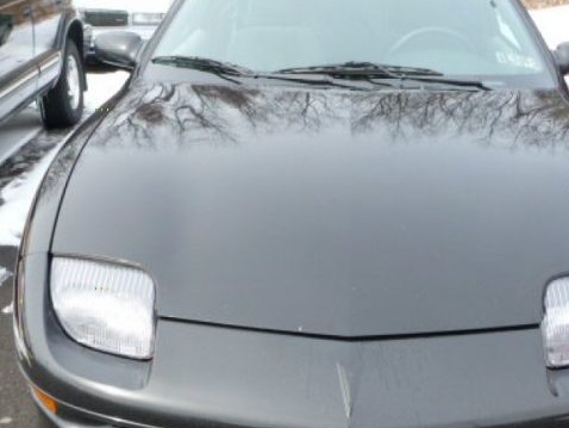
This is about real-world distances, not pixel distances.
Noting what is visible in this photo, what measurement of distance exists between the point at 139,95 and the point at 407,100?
98 centimetres

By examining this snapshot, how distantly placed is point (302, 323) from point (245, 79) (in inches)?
53.2

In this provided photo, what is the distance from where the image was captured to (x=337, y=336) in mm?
1700

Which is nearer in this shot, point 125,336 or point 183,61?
point 125,336

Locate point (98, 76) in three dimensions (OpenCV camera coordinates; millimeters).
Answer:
(-2177, -1605, 8891)

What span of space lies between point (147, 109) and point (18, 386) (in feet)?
3.77

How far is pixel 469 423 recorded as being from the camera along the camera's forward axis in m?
1.61

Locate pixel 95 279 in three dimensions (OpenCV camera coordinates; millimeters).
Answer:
(-470, 164, 1884)

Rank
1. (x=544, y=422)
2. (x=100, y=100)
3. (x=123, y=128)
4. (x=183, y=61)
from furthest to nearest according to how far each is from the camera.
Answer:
1. (x=100, y=100)
2. (x=183, y=61)
3. (x=123, y=128)
4. (x=544, y=422)

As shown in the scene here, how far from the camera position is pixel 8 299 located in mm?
3473

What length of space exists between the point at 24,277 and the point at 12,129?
13.3 ft

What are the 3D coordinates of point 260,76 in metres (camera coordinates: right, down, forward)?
(-0.09, -0.52, 2.84)

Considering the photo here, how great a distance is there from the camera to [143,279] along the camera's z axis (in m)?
1.86

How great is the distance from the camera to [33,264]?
1.97 meters

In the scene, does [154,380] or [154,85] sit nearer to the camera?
[154,380]

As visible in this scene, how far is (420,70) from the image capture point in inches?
113

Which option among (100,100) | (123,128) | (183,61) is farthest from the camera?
(100,100)

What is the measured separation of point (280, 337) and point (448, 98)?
1323 millimetres

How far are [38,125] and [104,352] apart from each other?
451cm

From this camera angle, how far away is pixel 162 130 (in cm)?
246

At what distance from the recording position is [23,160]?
5517 millimetres

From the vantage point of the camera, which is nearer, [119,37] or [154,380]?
[154,380]

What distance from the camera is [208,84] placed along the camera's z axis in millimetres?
2808
